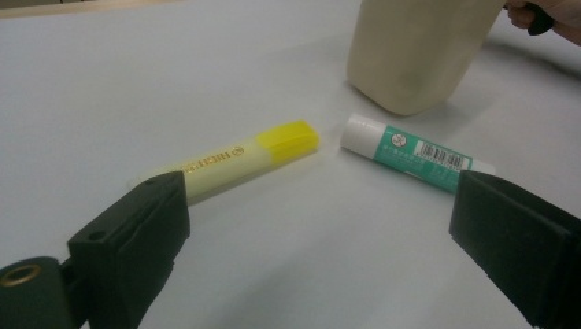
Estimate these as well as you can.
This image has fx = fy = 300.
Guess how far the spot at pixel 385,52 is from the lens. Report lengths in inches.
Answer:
8.8 inches
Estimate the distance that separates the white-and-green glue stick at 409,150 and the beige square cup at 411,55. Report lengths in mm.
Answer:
70 millimetres
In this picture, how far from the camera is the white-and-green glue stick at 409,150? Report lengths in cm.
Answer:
19.2 centimetres
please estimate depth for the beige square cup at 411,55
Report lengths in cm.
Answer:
20.9 centimetres
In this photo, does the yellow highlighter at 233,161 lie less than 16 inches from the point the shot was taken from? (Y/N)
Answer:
Y
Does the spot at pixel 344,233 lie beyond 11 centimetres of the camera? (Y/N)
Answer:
Y
